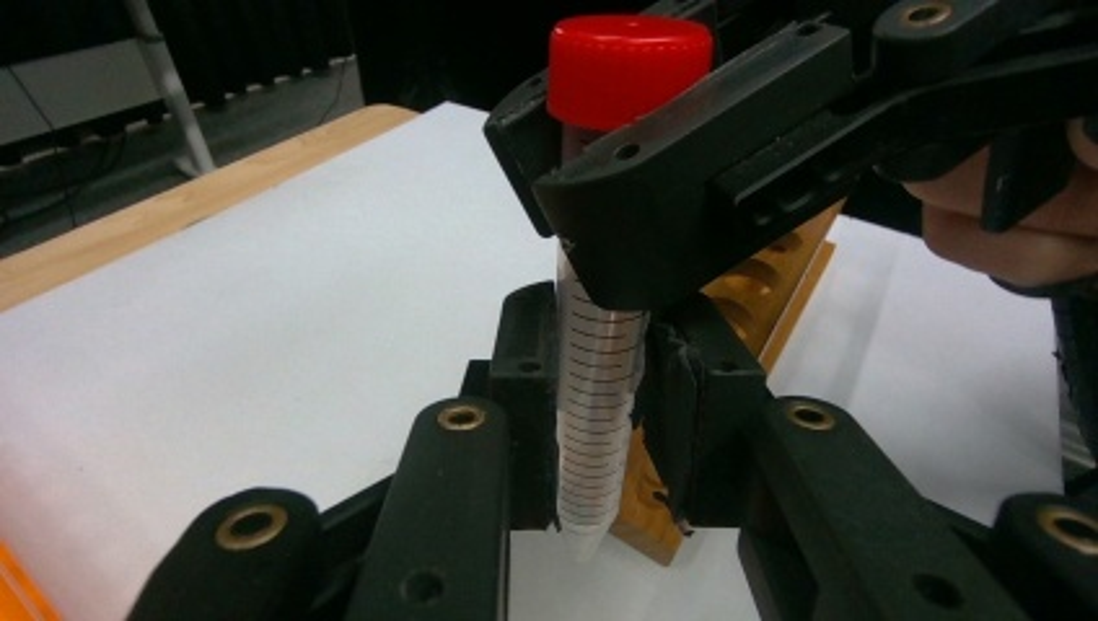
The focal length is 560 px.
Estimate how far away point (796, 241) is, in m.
0.227
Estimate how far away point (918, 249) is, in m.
0.383
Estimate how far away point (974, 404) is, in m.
0.283
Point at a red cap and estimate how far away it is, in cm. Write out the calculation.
Position in the image: (627, 58)
Edges: (550, 73), (705, 73)
Apparent span = 705 − 550 = 155 px
Actual span ≈ 2.0 cm
Distance = focal length × actual span / apparent span = 560 × 2.0 / 155 = 7.2 cm
